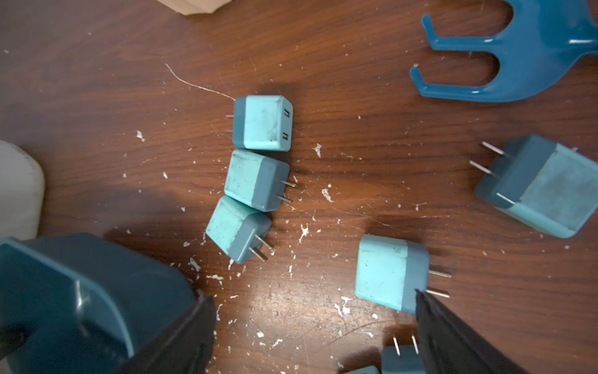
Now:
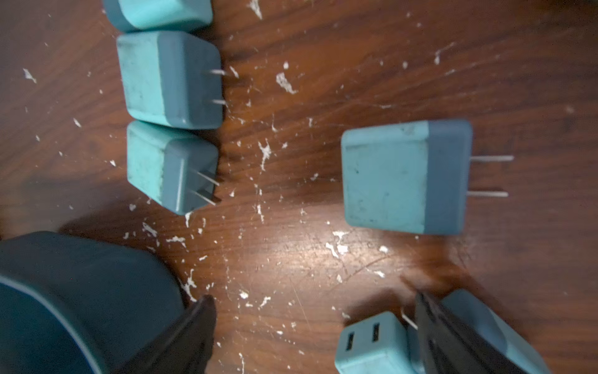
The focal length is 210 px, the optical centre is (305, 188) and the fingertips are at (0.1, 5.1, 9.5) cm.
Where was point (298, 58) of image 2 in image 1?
[338, 184]
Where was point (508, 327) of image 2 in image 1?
out of view
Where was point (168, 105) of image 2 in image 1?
[255, 196]
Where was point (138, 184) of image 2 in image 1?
[214, 236]
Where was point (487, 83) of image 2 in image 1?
[443, 228]
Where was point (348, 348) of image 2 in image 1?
out of view
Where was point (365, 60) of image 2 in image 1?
[377, 197]
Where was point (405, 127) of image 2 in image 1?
[395, 248]
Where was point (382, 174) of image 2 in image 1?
[380, 270]
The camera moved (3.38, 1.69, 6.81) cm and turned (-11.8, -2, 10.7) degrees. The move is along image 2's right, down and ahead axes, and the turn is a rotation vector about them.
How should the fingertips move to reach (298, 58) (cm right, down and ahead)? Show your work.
In image 1: (338, 184)
Lens distortion: small, but non-square pixels can throw off triangulation
Depth by eye ≈ 10.9 cm
Right of the camera ≈ -0.4 cm
Down from the camera ≈ -6.3 cm
Offset = (right, down, depth) - fingertips = (-0.4, -6.3, 10.9) - (0.1, 5.1, 9.5) = (-0.5, -11.4, 1.4) cm
Would the fingertips close on that exact spot? no
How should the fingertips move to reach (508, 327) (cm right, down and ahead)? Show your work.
In image 1: out of view, so can't triangulate
Depth by eye ≈ 9.8 cm
Right of the camera ≈ 9.5 cm
Down from the camera ≈ 6.1 cm
Offset = (right, down, depth) - fingertips = (9.5, 6.1, 9.8) - (0.1, 5.1, 9.5) = (9.4, 1.0, 0.3) cm
Would the fingertips close on that exact spot? no
